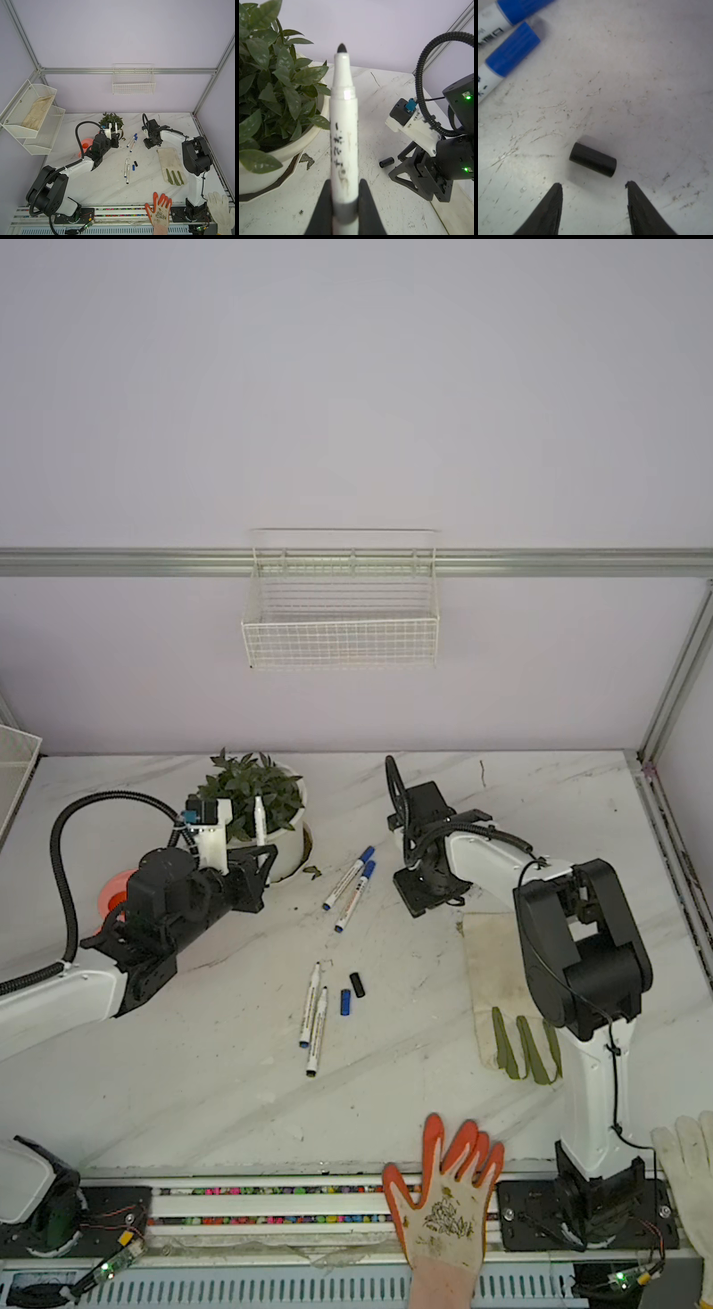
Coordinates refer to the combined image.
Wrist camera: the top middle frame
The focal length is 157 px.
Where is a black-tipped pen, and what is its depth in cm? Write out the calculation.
Location: (343, 120)
Edge pixels: (330, 142), (358, 142)
Span in pixels = 358 - 330 = 28 px
Real span ≈ 1.2 cm
Depth = focal length * real span / span in pixels = 157 * 1.2 / 28 = 6.7 cm
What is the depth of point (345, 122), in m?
0.065
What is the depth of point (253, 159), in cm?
9.5
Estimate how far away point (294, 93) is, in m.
0.119
